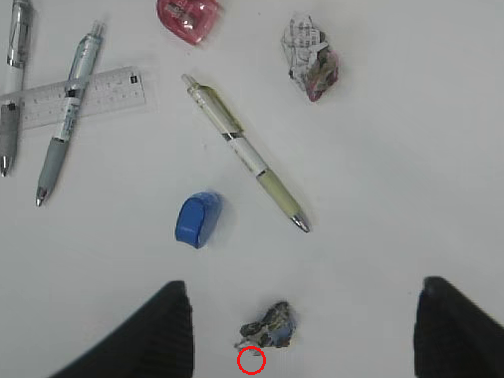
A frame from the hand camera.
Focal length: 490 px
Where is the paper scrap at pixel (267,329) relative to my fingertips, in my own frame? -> I'd say 2.1 cm to the left, 15.7 cm down and 17.3 cm forward.
